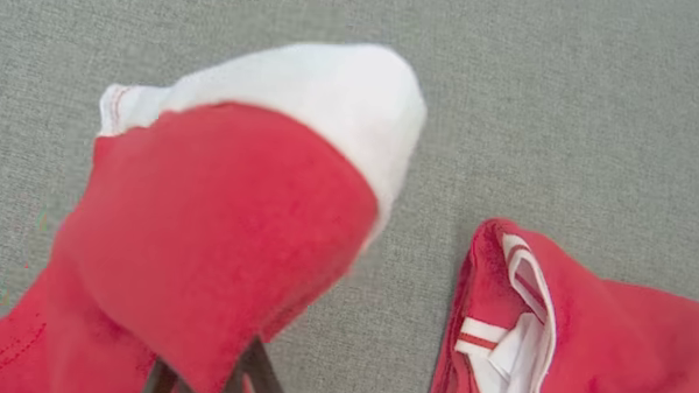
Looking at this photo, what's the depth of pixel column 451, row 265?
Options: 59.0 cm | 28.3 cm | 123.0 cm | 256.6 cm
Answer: 28.3 cm
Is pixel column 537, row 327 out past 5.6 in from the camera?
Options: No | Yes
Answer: Yes
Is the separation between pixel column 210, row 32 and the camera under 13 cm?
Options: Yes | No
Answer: No
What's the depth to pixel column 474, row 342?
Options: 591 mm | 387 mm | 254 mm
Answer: 254 mm
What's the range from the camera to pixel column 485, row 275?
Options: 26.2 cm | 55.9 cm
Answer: 26.2 cm
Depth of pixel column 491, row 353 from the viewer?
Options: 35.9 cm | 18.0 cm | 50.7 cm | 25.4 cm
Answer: 25.4 cm
